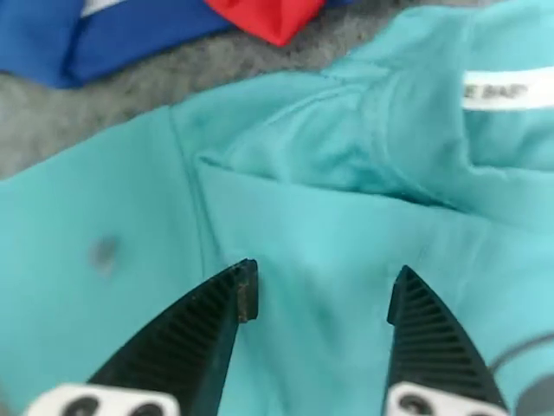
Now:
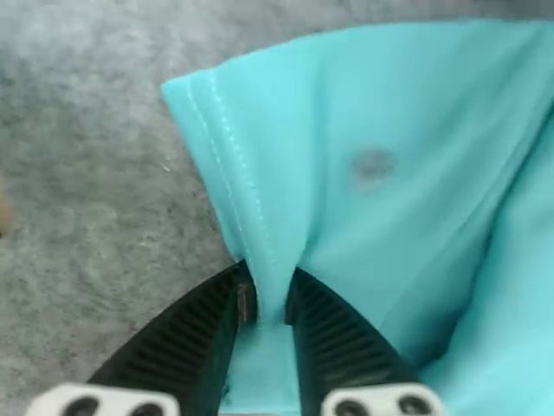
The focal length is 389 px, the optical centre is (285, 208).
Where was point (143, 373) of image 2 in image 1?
on the gripper
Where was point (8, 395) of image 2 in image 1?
out of view
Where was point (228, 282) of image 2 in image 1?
on the gripper
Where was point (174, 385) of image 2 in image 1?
on the gripper
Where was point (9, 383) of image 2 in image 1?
out of view
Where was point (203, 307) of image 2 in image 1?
on the gripper
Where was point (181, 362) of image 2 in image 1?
on the gripper
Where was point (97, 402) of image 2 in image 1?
on the gripper
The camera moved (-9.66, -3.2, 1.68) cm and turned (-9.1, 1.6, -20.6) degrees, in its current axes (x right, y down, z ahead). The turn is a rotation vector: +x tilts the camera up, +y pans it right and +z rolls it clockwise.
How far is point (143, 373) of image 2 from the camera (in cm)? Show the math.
Match in image 1: it moves with the camera, so can't triangulate
Depth by eye ≈ 8.3 cm
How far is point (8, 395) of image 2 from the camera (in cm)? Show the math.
Match in image 1: out of view, so can't triangulate
Depth by eye ≈ 14.5 cm
